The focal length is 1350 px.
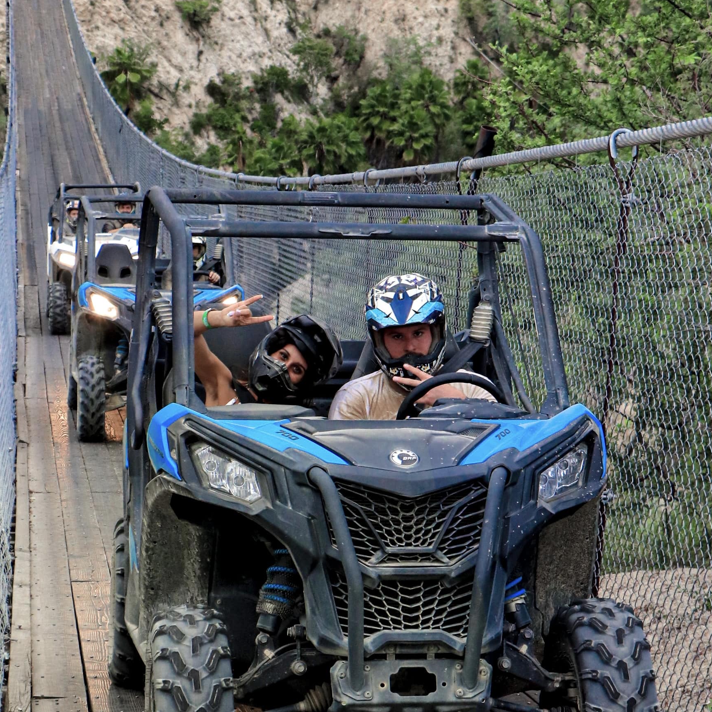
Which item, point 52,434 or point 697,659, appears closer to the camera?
point 697,659

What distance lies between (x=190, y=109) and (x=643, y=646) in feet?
231

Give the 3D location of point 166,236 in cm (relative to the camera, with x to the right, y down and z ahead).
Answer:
(-130, -81, 933)

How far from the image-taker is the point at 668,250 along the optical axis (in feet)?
19.3

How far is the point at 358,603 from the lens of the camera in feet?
12.1

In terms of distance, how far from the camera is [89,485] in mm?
9498

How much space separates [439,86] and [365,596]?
194 feet

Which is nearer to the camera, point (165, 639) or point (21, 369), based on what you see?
point (165, 639)

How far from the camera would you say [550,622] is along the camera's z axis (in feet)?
14.4

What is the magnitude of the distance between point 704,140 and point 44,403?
21.4 ft

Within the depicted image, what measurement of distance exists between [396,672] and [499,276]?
3.83 meters

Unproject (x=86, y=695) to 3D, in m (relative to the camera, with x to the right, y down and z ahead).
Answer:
(-1.09, 1.38, 5.43)

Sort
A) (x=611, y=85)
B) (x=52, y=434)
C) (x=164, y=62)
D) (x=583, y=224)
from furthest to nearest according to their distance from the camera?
(x=164, y=62)
(x=611, y=85)
(x=52, y=434)
(x=583, y=224)

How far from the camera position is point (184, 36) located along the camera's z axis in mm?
77054

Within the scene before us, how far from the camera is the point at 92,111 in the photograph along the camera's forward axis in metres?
57.8

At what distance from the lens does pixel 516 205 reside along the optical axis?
7308 mm

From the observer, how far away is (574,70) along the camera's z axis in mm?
15423

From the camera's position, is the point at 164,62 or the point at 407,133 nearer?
the point at 407,133

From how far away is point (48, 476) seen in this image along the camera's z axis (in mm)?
9773

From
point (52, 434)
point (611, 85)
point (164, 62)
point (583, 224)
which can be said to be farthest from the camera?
point (164, 62)

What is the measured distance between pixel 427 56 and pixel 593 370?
69.9m

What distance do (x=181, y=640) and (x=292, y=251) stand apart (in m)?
7.53

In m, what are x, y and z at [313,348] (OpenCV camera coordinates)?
(-0.16, -0.03, 5.22)
